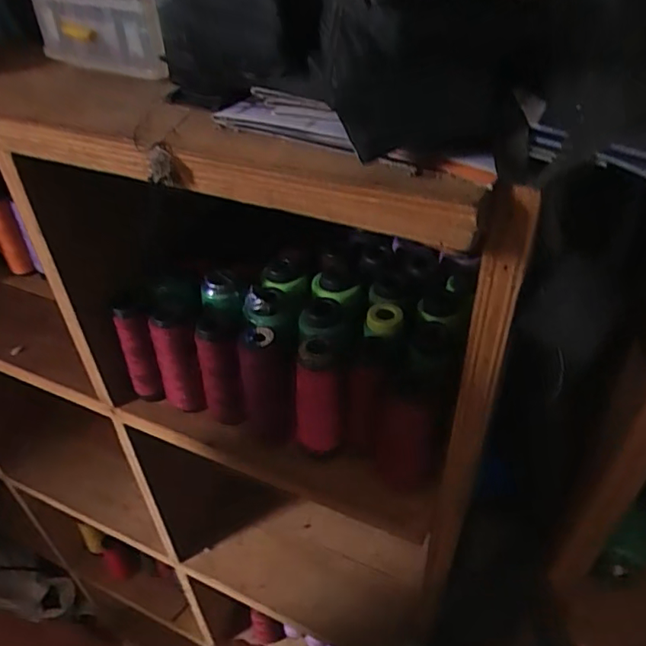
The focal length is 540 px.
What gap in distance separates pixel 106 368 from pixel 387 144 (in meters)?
0.374

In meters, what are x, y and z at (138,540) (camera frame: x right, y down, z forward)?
(-0.261, 0.307, 0.769)

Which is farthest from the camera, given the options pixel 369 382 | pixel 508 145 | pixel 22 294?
pixel 22 294

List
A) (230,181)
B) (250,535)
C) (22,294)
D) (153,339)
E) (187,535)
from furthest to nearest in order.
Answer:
(187,535)
(250,535)
(22,294)
(153,339)
(230,181)

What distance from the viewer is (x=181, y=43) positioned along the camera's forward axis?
13.86 inches

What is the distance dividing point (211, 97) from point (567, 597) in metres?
0.449

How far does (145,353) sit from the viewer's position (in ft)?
1.641

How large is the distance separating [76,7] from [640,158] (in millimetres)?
370

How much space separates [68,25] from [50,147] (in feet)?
0.339

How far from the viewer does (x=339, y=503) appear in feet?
1.568

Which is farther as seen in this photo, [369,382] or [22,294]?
[22,294]

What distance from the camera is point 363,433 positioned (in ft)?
1.465

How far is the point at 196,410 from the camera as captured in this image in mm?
526

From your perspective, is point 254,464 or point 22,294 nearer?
point 254,464

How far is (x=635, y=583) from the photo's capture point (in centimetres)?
42.2

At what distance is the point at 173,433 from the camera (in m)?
0.519

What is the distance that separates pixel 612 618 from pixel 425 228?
0.359m

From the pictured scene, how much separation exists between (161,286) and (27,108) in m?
0.177

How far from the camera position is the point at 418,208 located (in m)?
0.261

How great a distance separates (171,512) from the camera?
0.849 m

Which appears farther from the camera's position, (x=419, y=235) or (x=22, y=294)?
(x=22, y=294)

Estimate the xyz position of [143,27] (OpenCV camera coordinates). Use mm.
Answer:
(-116, -192, 354)

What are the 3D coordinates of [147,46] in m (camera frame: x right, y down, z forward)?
(-0.117, -0.185, 0.364)
